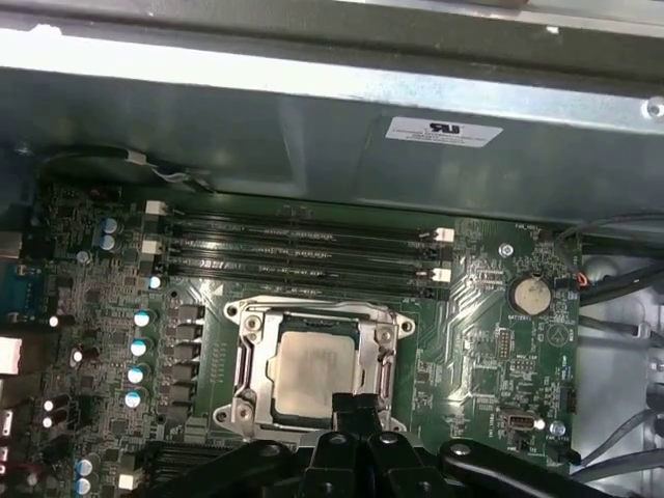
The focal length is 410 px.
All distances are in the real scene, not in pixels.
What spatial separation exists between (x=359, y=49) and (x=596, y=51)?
4.5 centimetres

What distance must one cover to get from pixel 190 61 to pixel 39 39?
0.091 feet

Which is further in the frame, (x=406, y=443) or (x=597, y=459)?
(x=597, y=459)

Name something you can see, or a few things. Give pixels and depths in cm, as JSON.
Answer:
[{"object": "cpu cover", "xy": [252, 352], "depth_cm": 21.4}, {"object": "coin battery", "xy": [530, 295], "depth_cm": 22.0}, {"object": "case wall", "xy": [311, 135], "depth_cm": 13.0}]

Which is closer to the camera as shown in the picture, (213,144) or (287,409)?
(213,144)

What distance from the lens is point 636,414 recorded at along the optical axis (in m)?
0.237

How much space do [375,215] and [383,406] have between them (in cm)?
10.1

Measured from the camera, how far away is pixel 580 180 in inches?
5.80

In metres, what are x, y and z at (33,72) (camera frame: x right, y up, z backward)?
(-0.055, 0.034, -0.076)

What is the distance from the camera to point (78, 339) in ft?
0.710

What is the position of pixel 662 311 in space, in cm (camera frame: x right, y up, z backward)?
(19.9, -3.5, -24.4)

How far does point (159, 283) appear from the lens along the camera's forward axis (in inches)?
8.35

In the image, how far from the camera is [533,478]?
0.314 feet

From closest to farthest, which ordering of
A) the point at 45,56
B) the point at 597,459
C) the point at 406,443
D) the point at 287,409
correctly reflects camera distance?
the point at 45,56 → the point at 406,443 → the point at 287,409 → the point at 597,459

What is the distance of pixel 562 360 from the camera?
0.737 feet

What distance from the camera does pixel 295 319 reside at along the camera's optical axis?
21.7 centimetres

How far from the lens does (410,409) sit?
0.220 metres

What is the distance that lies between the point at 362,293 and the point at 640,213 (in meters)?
0.136
